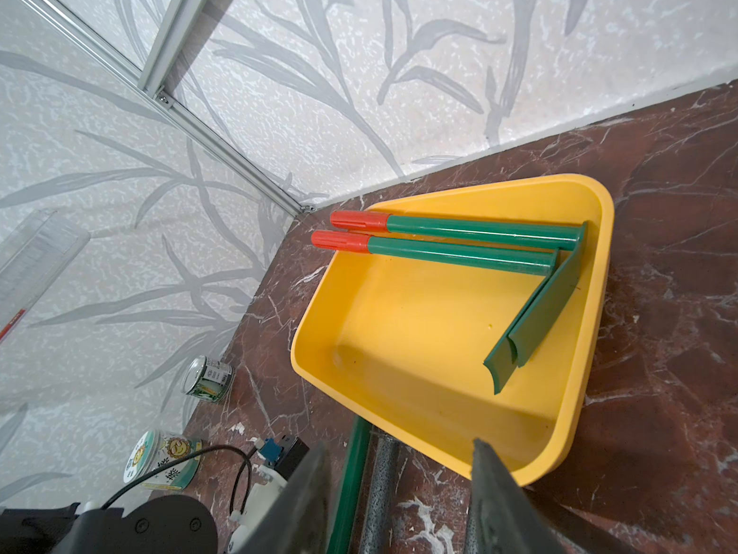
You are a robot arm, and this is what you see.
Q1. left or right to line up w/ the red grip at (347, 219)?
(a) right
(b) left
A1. b

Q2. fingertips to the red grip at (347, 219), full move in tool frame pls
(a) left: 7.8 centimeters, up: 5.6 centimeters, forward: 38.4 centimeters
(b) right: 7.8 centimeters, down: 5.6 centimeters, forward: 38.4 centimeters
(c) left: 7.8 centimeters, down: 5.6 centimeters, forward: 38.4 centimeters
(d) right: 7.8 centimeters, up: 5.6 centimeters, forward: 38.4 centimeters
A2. c

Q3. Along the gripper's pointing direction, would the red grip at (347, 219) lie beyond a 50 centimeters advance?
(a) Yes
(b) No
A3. b

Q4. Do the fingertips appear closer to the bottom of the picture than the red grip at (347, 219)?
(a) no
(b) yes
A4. b

